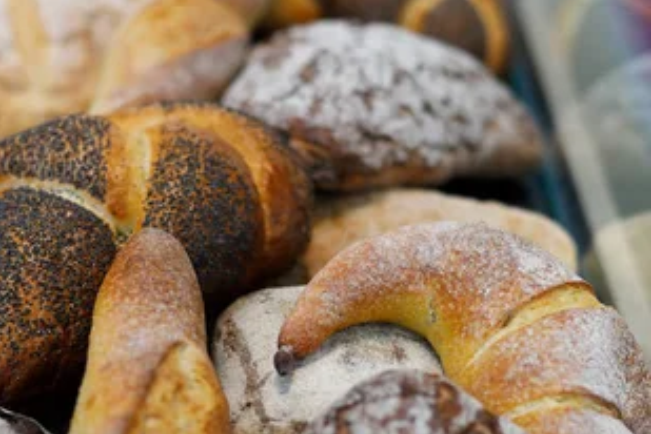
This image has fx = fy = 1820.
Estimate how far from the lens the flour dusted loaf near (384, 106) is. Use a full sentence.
The z-distance from the camera to the flour dusted loaf near (384, 106) is 103.9 cm.

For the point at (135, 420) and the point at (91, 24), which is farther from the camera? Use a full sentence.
Depth comparison of the point at (135, 420) and the point at (91, 24): the farther is the point at (91, 24).

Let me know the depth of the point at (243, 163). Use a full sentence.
Relative to the camera, the point at (243, 163) sits at a depth of 95.4 cm.

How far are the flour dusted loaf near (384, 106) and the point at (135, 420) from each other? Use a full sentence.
A string stretched from the flour dusted loaf near (384, 106) to the point at (135, 420) would measure 31.7 cm.

